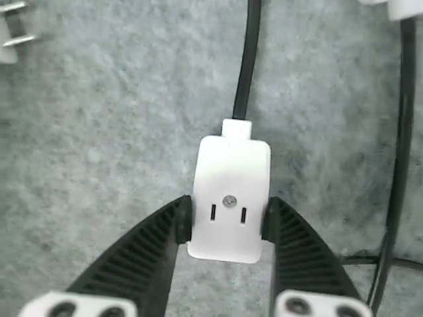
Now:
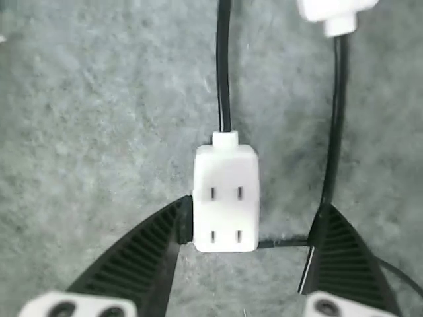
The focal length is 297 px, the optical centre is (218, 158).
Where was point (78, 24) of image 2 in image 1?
[112, 21]
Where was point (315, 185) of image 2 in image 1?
[379, 191]
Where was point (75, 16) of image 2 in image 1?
[109, 11]
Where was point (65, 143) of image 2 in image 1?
[97, 149]
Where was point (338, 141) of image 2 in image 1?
[406, 140]
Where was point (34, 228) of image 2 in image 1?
[62, 245]
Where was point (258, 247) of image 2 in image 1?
hidden
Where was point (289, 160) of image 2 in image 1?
[347, 164]
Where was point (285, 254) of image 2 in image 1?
hidden
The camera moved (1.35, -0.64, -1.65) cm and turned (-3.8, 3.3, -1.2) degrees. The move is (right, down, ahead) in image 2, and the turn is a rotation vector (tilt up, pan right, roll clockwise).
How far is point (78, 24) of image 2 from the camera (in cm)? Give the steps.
Match in image 1: (112, 21)
Lens distortion: small
Corrected for the turn = (112, 21) rotated by (3.8, -3.3, 1.2) degrees = (92, -10)
Parallax in y = -10 - 24 = -34 px
Pixels from centre = -10 - 158 = -168 px
Depth = (focal length * move down - pixels from centre * move ahead) / parallax = (297 * (-0.64) - (-168) * (-1.65)) / (-34) = (-190.08 - 277.2) / (-34) = -467.28 / (-34) = 13.7 cm
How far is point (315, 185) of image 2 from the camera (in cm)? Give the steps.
Match in image 1: (379, 191)
Lens distortion: small
Corrected for the turn = (379, 191) rotated by (3.8, -3.3, 1.2) degrees = (356, 174)
Parallax in x = 356 - 315 = 41 px
Pixels from centre = 356 - 218 = 138 px
Depth = (focal length * move right - pixels from centre * move ahead) / parallax = (297 * 1.35 - 138 * (-1.65)) / 41 = (400.95 - (-227.7)) / 41 = 628.65 / 41 = 15.3 cm
